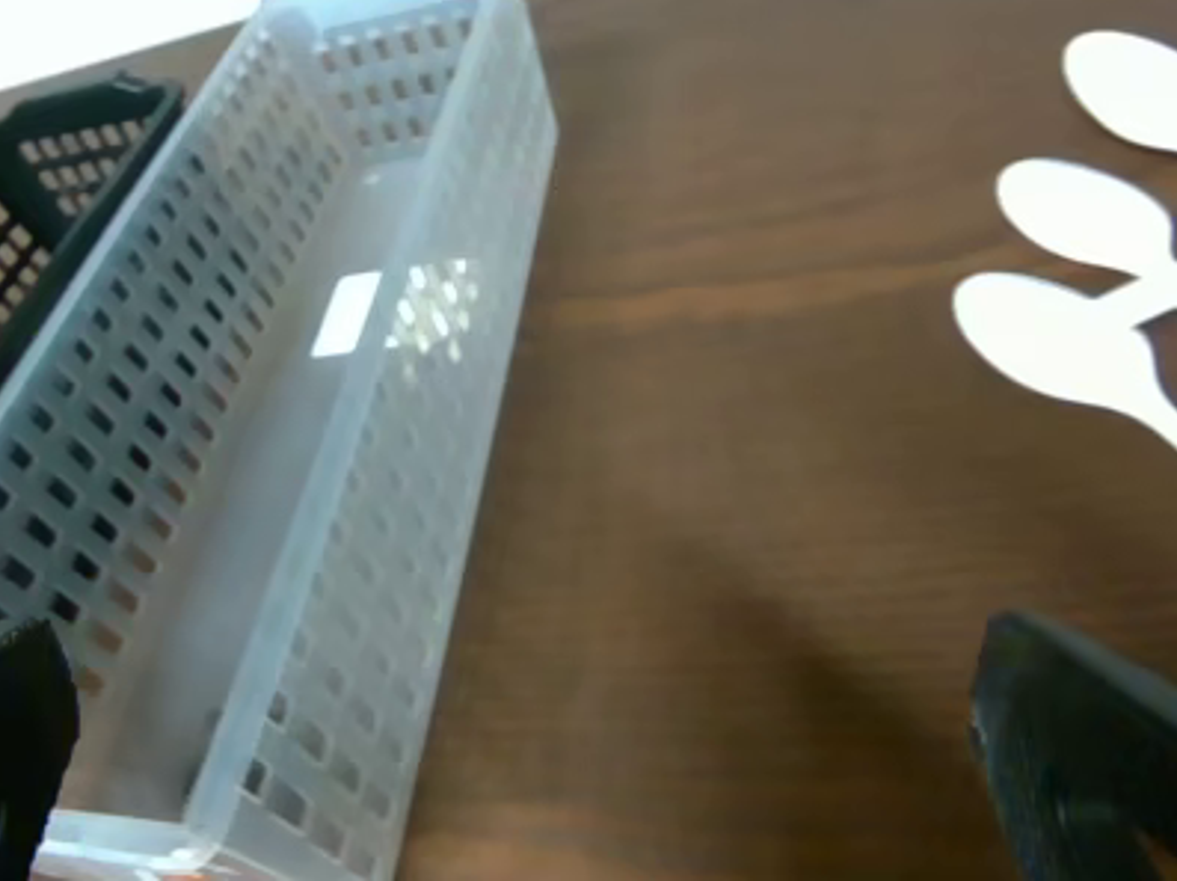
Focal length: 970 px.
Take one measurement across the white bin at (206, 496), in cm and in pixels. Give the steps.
Physical span ≈ 14.8 cm
Edges: (78, 279), (470, 535)
Span in pixels = √((470 - 78)² + (535 - 279)²) = 468 px
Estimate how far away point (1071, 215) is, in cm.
30.3
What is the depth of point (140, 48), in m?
0.67
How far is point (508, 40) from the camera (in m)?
0.35
